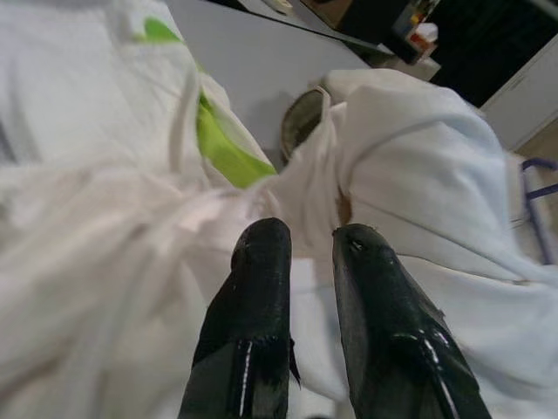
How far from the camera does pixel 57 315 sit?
0.458 feet

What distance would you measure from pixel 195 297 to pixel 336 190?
0.305 feet

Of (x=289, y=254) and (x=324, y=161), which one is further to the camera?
(x=324, y=161)

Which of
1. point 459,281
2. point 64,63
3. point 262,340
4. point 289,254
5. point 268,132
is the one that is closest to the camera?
point 262,340

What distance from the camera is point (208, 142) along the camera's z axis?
294 millimetres

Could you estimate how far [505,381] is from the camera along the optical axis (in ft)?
0.47

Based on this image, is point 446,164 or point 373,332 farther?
point 446,164

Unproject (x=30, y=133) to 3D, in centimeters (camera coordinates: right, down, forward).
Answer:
(-15.2, -4.8, 21.4)

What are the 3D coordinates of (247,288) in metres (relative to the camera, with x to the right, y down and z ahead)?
(-0.007, 0.015, 0.069)

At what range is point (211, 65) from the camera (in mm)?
405

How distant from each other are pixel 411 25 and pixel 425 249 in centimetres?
123.3

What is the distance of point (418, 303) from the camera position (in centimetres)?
6.6

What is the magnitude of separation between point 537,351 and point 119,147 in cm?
25.5

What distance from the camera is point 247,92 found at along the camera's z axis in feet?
1.34

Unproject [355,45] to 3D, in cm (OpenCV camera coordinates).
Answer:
(19.3, -43.9, 94.0)

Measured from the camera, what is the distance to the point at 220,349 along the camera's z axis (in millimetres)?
60

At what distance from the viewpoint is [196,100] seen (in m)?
0.32

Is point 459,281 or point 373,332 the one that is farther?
point 459,281

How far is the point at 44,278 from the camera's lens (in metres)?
0.15

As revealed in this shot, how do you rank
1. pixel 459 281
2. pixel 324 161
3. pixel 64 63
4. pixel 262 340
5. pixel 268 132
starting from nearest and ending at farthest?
pixel 262 340
pixel 459 281
pixel 324 161
pixel 64 63
pixel 268 132

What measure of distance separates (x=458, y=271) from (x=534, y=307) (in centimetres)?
3.7

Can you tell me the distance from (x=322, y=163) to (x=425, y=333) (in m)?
0.15
